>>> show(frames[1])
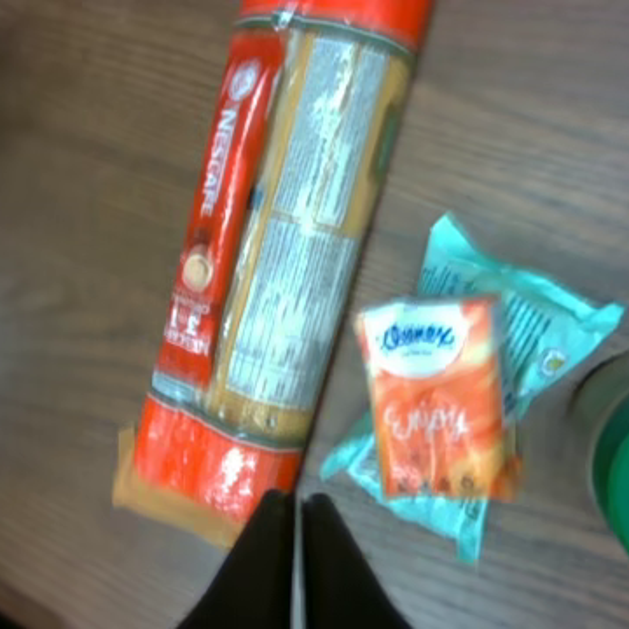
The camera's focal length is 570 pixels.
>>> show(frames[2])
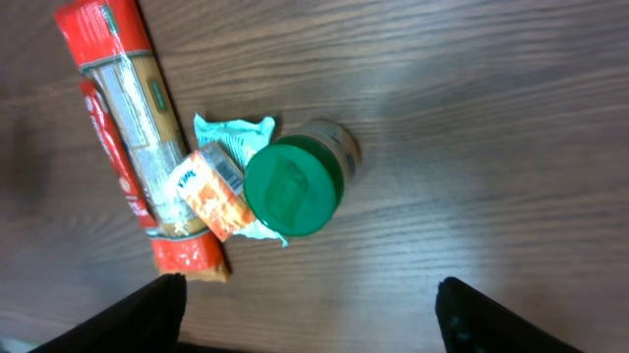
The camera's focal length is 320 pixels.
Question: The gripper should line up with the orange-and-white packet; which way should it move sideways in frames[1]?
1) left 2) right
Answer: 2)

